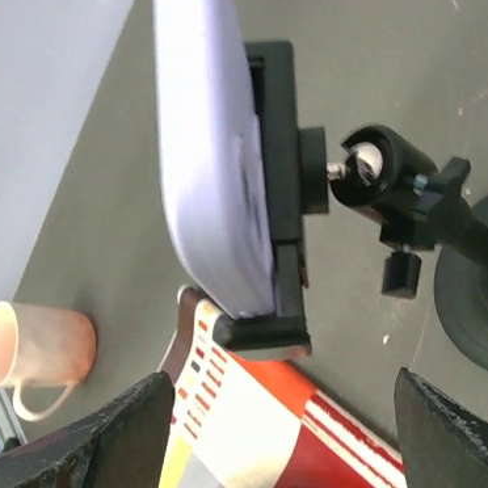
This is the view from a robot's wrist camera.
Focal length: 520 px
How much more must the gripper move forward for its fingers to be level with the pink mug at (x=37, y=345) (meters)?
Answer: Approx. 0.225 m
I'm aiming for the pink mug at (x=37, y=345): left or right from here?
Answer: Left
